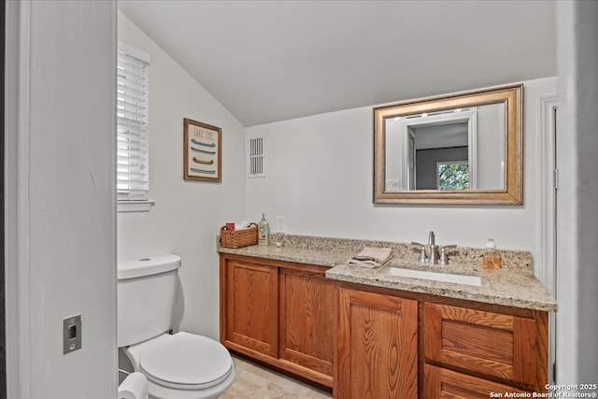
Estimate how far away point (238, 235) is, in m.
2.445
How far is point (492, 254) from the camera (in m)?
1.812
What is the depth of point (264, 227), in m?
2.602
